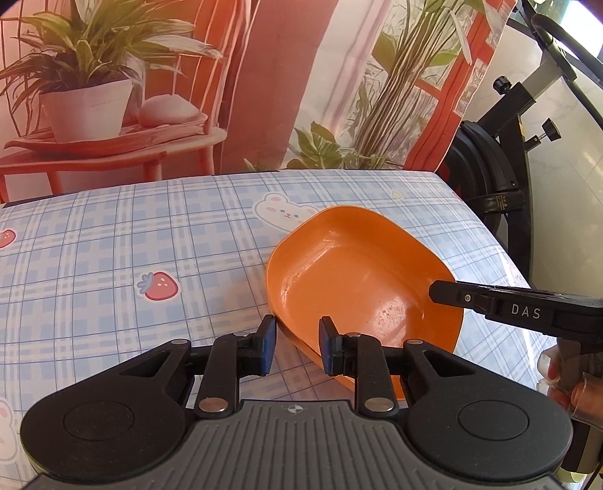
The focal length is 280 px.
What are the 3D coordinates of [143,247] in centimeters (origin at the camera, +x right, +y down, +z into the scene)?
(-11.5, -0.6, 19.1)

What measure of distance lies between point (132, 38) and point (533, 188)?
33.57 inches

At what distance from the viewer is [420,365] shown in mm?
75

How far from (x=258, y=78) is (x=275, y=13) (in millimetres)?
100

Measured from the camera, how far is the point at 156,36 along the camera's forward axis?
219mm

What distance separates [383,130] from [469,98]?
22.2cm

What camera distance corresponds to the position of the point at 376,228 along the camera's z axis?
0.23 m

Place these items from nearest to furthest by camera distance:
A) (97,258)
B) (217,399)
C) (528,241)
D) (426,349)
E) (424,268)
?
(217,399), (426,349), (97,258), (424,268), (528,241)

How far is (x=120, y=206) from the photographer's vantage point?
0.21 m

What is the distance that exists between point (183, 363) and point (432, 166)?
0.64 meters

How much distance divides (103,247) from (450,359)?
22.5cm

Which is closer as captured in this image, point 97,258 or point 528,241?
point 97,258

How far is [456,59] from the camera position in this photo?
361 millimetres

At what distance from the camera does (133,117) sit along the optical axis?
290 millimetres

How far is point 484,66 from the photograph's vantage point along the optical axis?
376 millimetres

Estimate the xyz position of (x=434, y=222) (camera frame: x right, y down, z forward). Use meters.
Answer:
(0.166, -0.040, 0.314)

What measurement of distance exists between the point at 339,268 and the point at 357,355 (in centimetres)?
13.3

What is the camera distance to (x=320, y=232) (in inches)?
8.62

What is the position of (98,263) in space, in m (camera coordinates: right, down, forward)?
(-0.144, 0.006, 0.171)

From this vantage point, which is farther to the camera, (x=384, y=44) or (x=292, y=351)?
(x=384, y=44)

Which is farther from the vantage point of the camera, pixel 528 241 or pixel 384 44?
pixel 528 241

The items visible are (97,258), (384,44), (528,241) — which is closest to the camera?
(97,258)

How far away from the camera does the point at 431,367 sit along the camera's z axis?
72 millimetres
